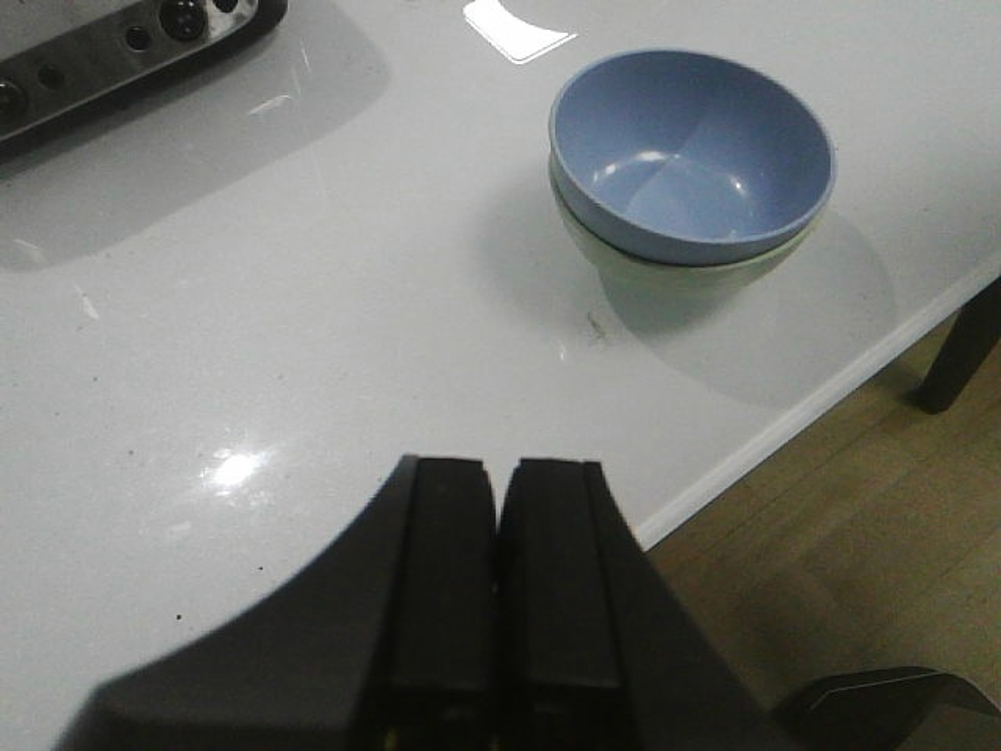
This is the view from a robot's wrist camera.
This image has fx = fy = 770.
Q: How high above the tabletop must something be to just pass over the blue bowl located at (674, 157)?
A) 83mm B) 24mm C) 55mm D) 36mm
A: A)
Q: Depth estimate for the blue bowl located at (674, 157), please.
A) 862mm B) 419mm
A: B)
